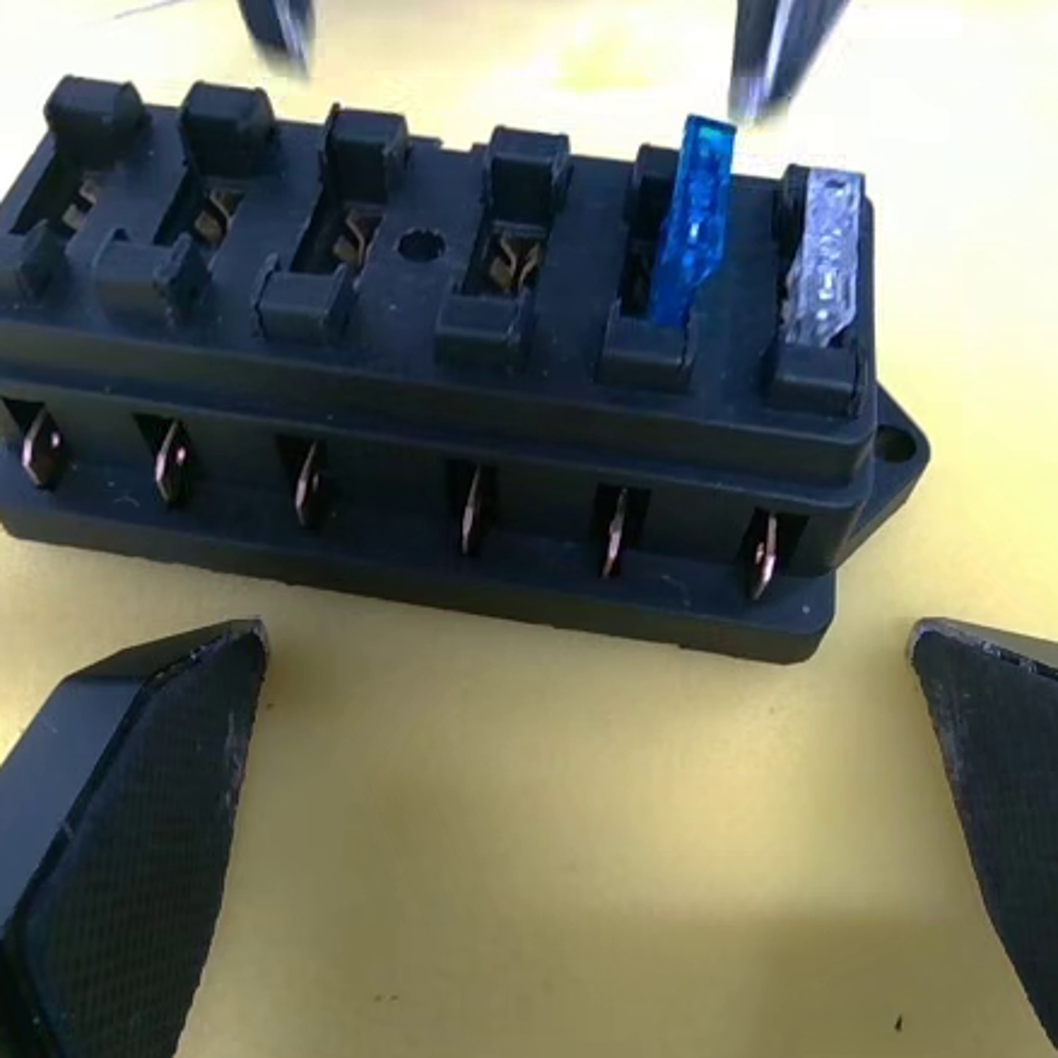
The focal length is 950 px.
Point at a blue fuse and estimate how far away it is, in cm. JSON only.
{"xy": [692, 215], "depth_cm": 8.6}
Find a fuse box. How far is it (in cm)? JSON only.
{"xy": [430, 389], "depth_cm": 8.4}
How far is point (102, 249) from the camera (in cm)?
8.6
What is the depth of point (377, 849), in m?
0.092
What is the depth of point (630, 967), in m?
0.087
